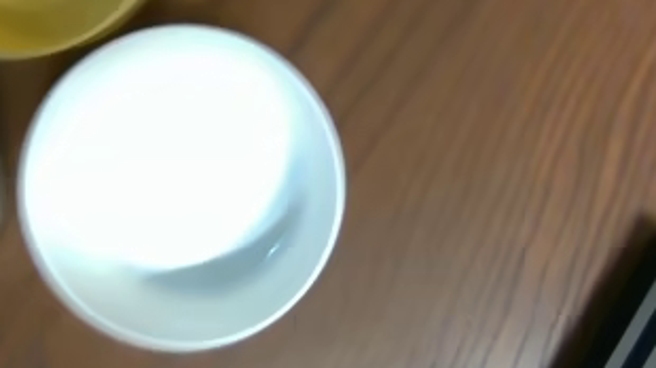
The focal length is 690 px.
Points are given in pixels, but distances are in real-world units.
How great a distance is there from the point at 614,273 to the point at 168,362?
194 millimetres

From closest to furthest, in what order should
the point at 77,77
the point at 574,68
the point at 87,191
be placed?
1. the point at 77,77
2. the point at 87,191
3. the point at 574,68

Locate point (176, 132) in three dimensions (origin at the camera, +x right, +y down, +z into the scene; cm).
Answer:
(-6.5, -2.2, 29.0)

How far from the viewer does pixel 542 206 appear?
301 mm

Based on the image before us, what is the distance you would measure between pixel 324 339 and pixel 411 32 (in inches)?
5.31

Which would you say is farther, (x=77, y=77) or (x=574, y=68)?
(x=574, y=68)

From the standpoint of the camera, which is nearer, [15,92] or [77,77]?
[77,77]

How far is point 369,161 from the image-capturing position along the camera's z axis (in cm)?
29.6

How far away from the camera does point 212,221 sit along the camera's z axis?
0.956ft

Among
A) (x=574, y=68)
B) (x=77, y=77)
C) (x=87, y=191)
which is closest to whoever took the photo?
(x=77, y=77)

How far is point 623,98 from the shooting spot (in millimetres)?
303

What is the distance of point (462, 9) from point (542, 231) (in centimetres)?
9.9

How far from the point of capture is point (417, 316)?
0.297m

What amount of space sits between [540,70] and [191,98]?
147 mm

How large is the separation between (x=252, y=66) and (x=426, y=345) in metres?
0.140

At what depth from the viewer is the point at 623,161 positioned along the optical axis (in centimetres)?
30.3

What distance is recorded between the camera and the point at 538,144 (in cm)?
30.1

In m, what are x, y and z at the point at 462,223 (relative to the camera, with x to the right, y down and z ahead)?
(0.056, 0.017, 0.298)

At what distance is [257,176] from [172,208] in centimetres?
3.9

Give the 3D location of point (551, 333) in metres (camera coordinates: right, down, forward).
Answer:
(0.094, 0.064, 0.301)

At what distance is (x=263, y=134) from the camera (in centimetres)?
29.2

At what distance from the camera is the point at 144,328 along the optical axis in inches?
10.59
